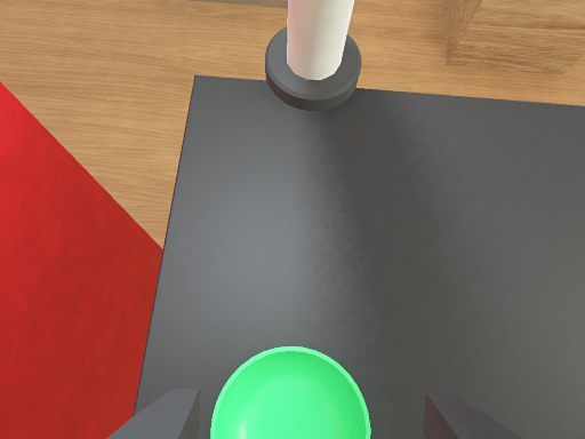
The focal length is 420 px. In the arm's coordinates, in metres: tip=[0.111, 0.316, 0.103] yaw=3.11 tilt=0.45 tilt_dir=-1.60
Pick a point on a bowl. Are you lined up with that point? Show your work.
Bowl: pixel (290, 399)
Going straight down, the gripper lands at: (292, 385)
Offset right in the picture ~ -0.001 m
Offset up in the picture ~ -0.010 m
Picture right, in the arm's axes = (cos(yaw), sin(yaw)) = (cos(3.11), sin(3.11)) = (-1.000, 0.032)
Picture up, in the arm's axes = (-sin(yaw), cos(yaw)) = (-0.032, -1.000)
Move = offset right * picture right + offset up * picture up = -0.001 * (-1.000, 0.032) + (-0.010) * (-0.032, -1.000) = (0.001, 0.010) m
Goal = tip + move = (0.111, 0.316) + (0.001, 0.010) = (0.112, 0.326) m
Distance to move = sqrt(0.001**2 + 0.010**2) = 0.010 m
Lined up (within 0.02 m)? 0.010 < 0.02, so yes
